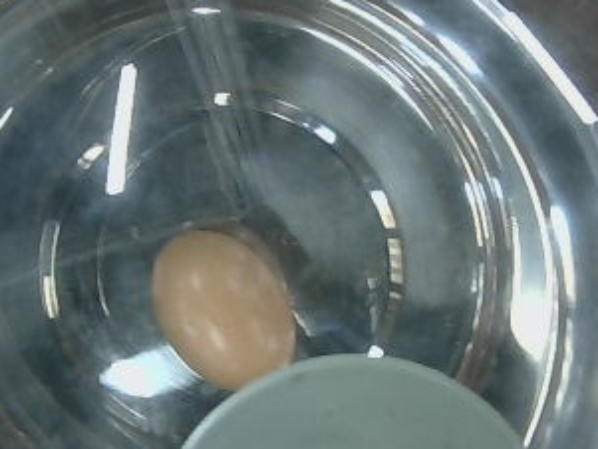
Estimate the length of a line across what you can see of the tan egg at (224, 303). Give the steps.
Real span ≈ 4.0 cm
Endpoints: (163, 334), (279, 276)
Apparent span = √((279 − 163)² + (334 − 276)²) = 130 px
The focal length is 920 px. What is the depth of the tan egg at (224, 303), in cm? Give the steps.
Depth = focal length × real span ÷ apparent span = 920 × 4.0 ÷ 130 = 28.3 cm
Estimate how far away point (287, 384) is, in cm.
15.9
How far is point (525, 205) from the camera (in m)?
0.253
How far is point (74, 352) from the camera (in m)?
0.254
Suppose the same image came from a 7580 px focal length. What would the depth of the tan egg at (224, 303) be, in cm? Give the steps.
Depth = focal length × real span ÷ apparent span = 7580 × 4.0 ÷ 130 = 233.2 cm
